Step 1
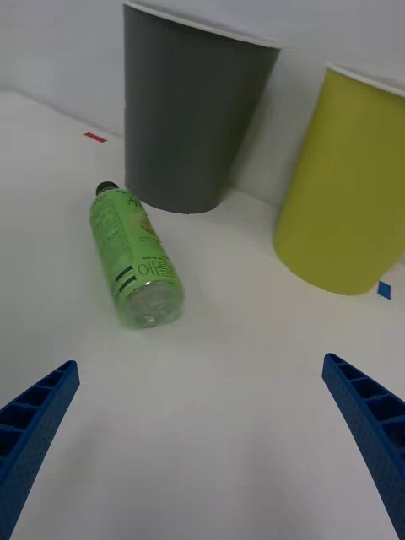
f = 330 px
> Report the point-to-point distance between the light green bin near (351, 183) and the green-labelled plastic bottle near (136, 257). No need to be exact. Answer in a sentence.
Measured in 3D, the distance from the light green bin near (351, 183) to the green-labelled plastic bottle near (136, 257) is 23 centimeters.
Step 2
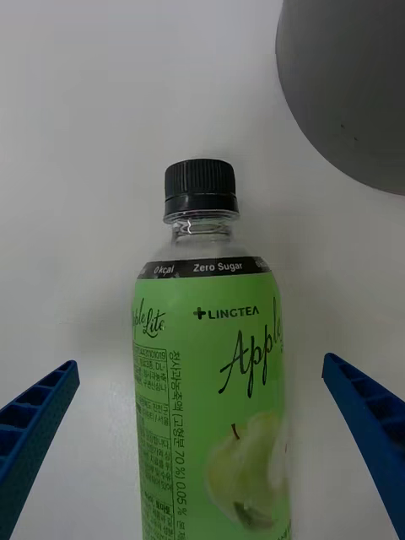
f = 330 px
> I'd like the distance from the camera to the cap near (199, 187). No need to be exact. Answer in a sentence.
The distance from the camera to the cap near (199, 187) is 13 centimeters.
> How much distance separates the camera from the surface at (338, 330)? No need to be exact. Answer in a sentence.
In this image, the depth of the surface at (338, 330) is roughly 18 centimeters.
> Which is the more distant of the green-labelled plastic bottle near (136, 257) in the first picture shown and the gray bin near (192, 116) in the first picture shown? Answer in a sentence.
Of the green-labelled plastic bottle near (136, 257) in the first picture shown and the gray bin near (192, 116) in the first picture shown, the one sitting further away is the gray bin.
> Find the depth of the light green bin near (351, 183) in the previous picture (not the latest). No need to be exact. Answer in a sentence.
From the lens, the light green bin near (351, 183) in the previous picture (not the latest) is about 34 centimeters away.
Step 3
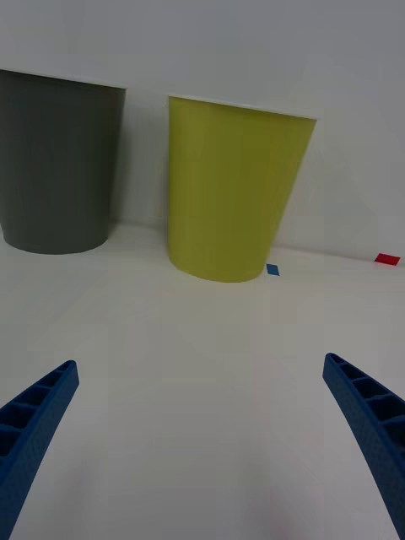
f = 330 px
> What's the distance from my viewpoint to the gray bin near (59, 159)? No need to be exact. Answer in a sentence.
The gray bin near (59, 159) appears at a camera distance of 41 centimeters.
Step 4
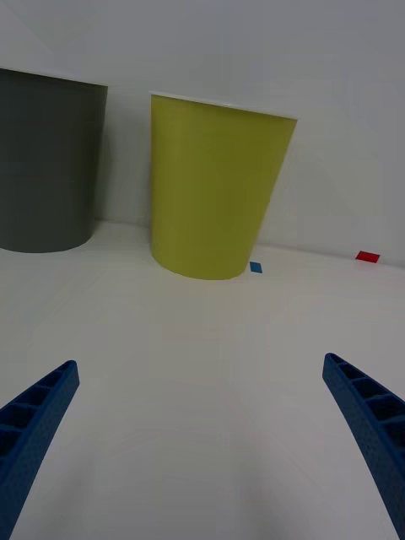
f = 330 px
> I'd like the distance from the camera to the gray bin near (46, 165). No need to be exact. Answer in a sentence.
From where the picture was taken, the gray bin near (46, 165) is about 42 centimeters away.
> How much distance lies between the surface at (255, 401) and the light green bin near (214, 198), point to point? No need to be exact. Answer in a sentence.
The surface at (255, 401) and the light green bin near (214, 198) are 24 centimeters apart.
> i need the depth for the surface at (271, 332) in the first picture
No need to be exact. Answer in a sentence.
From the lens, the surface at (271, 332) in the first picture is about 35 centimeters away.
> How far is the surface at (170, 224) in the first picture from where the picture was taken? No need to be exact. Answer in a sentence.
The distance between the camera and the surface at (170, 224) in the first picture comes out to 46 centimeters.
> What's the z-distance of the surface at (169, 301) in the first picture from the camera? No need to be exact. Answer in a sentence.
From the lens, the surface at (169, 301) in the first picture is about 30 centimeters away.
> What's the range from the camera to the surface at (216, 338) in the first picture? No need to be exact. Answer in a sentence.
The surface at (216, 338) in the first picture is at a depth of 33 centimeters.
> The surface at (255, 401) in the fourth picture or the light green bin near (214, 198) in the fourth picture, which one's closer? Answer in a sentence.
Depth-wise, of the light green bin near (214, 198) in the fourth picture and the surface at (255, 401) in the fourth picture, the nearer is the surface at (255, 401) in the fourth picture.
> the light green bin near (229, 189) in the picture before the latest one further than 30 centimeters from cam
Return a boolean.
true
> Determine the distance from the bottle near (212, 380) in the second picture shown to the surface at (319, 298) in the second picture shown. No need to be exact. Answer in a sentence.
Measured in 3D, the distance from the bottle near (212, 380) in the second picture shown to the surface at (319, 298) in the second picture shown is 9 centimeters.
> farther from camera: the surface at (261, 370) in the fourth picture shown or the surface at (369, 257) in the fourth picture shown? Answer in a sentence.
Comparing how far the surface at (261, 370) in the fourth picture shown and the surface at (369, 257) in the fourth picture shown are from the camera, the farther is the surface at (369, 257) in the fourth picture shown.
